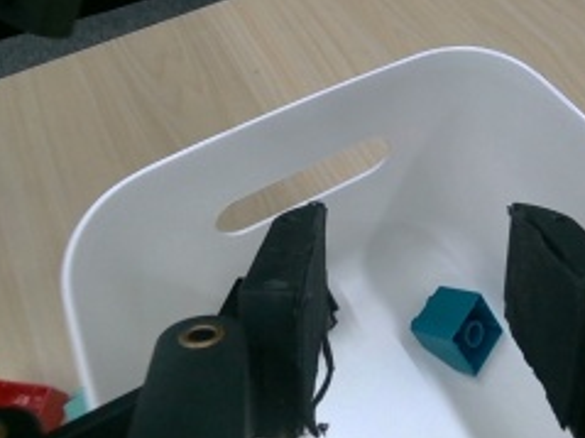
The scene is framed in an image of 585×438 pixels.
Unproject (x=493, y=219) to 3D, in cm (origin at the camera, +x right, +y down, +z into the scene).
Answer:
(10.1, 0.0, 25.6)

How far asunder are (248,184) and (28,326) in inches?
7.42

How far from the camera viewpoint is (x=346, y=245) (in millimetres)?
291

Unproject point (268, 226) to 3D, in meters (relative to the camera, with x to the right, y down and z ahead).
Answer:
(-0.010, 0.003, 0.240)

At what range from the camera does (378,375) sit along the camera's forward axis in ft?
0.92

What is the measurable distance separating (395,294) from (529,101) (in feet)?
0.47

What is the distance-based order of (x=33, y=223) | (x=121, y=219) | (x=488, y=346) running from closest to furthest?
(x=121, y=219) → (x=488, y=346) → (x=33, y=223)

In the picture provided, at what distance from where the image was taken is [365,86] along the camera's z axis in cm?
20.0

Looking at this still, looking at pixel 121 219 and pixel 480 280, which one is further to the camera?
pixel 480 280

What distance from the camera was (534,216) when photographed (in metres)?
0.09

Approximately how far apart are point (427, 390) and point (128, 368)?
6.35 inches

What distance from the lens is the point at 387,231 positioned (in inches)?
11.69

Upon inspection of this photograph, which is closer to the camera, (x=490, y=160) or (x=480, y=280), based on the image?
(x=490, y=160)

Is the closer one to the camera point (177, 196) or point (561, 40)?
point (177, 196)

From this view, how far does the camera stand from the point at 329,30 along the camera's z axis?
1.398 ft

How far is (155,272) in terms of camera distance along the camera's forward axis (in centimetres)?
21.5

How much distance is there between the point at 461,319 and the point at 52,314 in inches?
9.09

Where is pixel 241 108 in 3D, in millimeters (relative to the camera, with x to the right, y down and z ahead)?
(-36, -80, 393)

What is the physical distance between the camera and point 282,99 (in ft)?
1.29

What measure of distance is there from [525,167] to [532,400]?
0.13m

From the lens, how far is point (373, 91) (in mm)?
203

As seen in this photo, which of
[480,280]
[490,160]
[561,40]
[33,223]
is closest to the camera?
[490,160]

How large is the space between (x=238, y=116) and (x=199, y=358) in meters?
0.34
